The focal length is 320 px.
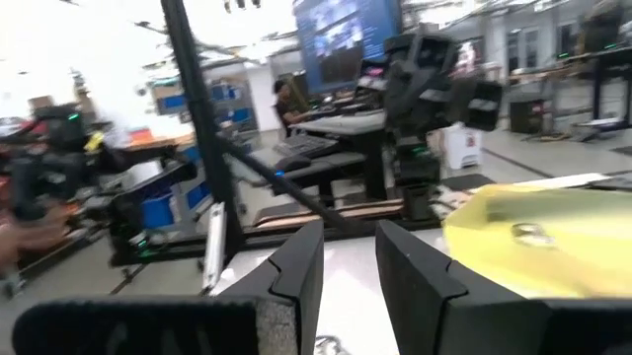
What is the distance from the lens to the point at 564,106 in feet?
13.97

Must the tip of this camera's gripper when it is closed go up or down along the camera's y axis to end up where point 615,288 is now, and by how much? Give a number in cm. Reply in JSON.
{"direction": "down", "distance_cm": 9.4}

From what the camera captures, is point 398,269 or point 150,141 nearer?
point 398,269

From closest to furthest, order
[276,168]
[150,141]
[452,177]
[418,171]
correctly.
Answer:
[418,171] → [276,168] → [150,141] → [452,177]

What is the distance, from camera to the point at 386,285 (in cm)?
9.1

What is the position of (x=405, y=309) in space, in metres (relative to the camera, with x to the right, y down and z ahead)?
(0.021, 0.032, 0.078)

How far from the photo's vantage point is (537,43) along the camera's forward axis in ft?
14.79

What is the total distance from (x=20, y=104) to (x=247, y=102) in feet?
8.68

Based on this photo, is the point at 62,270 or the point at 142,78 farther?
the point at 142,78

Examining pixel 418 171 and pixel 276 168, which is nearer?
pixel 418 171

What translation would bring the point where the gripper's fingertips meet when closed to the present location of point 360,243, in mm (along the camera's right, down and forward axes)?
(64, 96, 463)

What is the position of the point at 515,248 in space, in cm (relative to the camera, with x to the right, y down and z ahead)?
(23.8, 8.4, 38.1)

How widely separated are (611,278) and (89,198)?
819 millimetres

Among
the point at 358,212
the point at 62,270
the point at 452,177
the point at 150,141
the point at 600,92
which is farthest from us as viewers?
the point at 600,92

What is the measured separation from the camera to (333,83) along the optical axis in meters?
1.30

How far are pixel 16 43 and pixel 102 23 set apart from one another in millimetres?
808

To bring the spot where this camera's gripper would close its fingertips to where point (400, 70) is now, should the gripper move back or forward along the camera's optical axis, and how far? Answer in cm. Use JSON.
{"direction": "forward", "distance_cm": 29.1}

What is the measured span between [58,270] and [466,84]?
3.48 m

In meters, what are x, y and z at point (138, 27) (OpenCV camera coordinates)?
(-2.155, -1.817, 3.738)

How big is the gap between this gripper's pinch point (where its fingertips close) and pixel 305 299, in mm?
45

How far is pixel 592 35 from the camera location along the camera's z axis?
350.3 centimetres

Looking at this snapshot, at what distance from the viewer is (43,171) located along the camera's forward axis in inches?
19.50

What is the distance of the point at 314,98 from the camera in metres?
1.50

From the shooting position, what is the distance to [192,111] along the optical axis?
0.55 m

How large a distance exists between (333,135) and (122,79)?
3.72 metres

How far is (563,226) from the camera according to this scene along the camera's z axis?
1.594 feet

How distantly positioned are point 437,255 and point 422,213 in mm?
531
